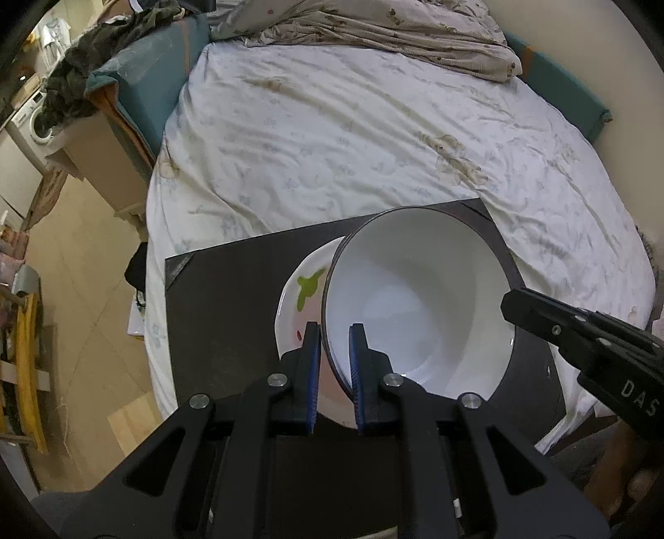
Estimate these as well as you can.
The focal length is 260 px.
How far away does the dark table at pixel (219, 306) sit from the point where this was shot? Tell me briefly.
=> Depth: 0.27 m.
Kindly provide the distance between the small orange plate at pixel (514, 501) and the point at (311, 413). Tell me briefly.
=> I can't see the small orange plate here.
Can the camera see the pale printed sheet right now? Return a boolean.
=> true
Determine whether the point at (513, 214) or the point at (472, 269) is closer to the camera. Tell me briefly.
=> The point at (472, 269), by the look of it.
